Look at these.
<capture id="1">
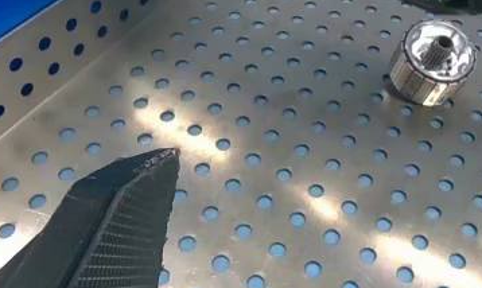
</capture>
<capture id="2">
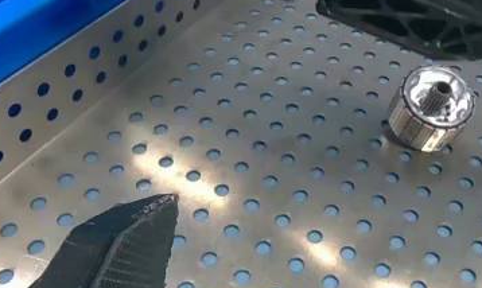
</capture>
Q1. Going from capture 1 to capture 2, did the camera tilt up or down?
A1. up

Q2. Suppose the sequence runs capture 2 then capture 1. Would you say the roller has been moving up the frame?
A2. yes

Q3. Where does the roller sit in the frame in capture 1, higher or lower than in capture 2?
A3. higher

